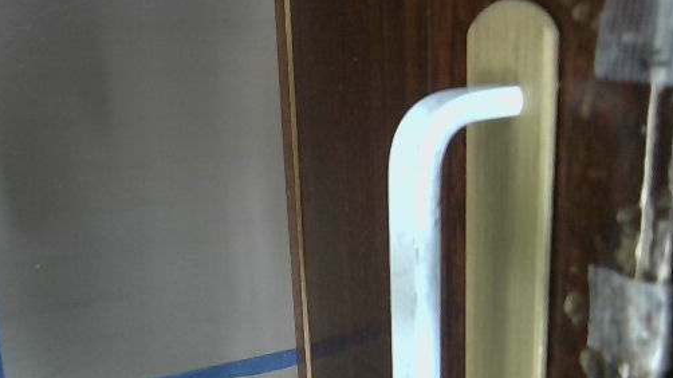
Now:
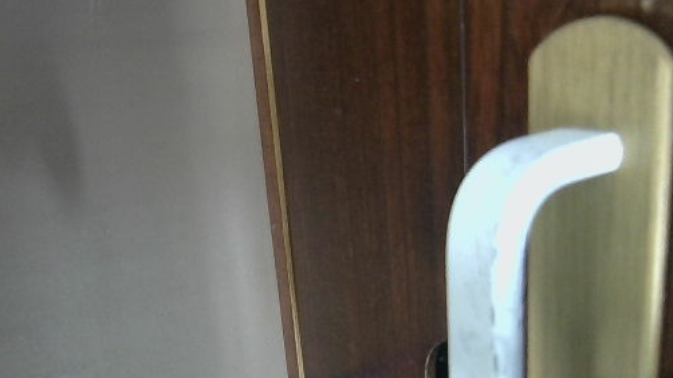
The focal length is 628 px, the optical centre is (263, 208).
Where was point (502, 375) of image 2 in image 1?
[421, 263]
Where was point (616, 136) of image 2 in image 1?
[518, 88]
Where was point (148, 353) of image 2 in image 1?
[174, 292]
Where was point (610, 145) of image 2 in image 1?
[514, 95]
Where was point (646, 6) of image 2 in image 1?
out of view
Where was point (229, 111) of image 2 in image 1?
[255, 90]
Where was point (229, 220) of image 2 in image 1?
[250, 184]
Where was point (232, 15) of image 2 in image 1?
[261, 8]
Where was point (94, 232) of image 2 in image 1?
[135, 183]
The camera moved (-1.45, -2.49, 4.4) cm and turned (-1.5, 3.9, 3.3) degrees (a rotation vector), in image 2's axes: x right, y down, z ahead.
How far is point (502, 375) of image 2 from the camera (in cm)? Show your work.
In image 1: (421, 263)
Lens distortion: small
Without the rotation = (421, 263) rotated by (1.5, -3.9, -3.3) degrees = (378, 238)
Parallax in y = 238 - 375 = -137 px
Pixels from centre = 238 - 208 = 30 px
Depth = (focal length * move down - pixels from centre * move ahead) / parallax = (628 * (-2.49) - 30 * 4.4) / (-137) = (-1563.72 - 132) / (-137) = -1695.72 / (-137) = 12.4 cm
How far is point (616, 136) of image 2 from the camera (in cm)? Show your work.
In image 1: (518, 88)
Lens distortion: small
Without the rotation = (518, 88) rotated by (1.5, -3.9, -3.3) degrees = (463, 61)
Parallax in x = 463 - 616 = -153 px
Pixels from centre = 463 - 263 = 200 px
Depth = (focal length * move right - pixels from centre * move ahead) / parallax = (628 * (-1.45) - 200 * 4.4) / (-153) = (-910.6 - 880) / (-153) = -1790.6 / (-153) = 11.7 cm
